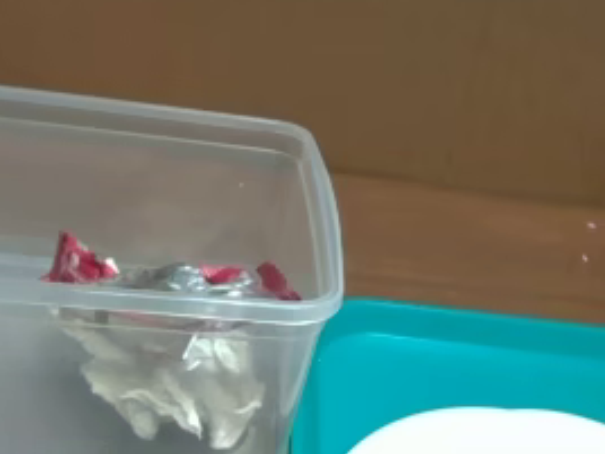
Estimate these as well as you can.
Question: I want to know how far the spot at pixel (x=425, y=109) is from the spot at pixel (x=441, y=292). In cm, please. Answer in JSON.
Answer: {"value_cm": 18.7}

Question: Tell me the distance between the spot at pixel (x=502, y=21) and the spot at pixel (x=292, y=387). In cm, please. Answer in JSON.
Answer: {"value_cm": 40.6}

Question: In this picture, how far from the camera is the spot at pixel (x=425, y=109) (cm)? Answer in JSON.
Answer: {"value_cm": 60.6}

